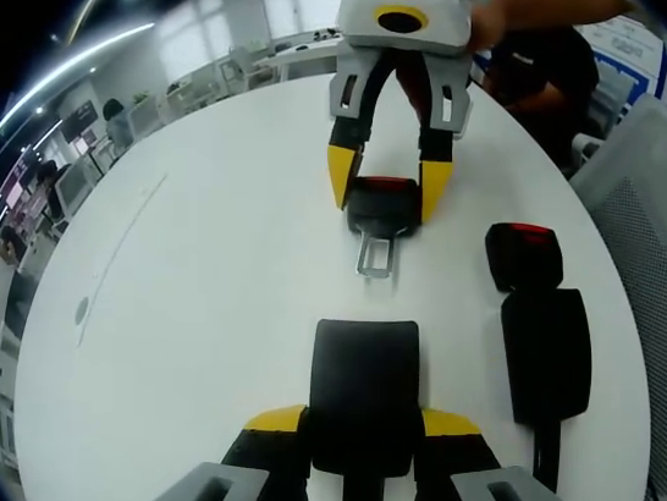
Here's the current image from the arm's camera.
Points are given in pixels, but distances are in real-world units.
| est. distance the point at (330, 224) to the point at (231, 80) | 349.5 cm |
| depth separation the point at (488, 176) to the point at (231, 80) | 237.8 cm |
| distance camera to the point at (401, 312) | 14.8 cm |
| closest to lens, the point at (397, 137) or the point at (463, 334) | the point at (463, 334) |
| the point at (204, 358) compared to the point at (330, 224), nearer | the point at (204, 358) |
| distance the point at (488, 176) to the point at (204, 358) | 28.8 cm |
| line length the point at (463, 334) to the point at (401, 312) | 4.0 cm |
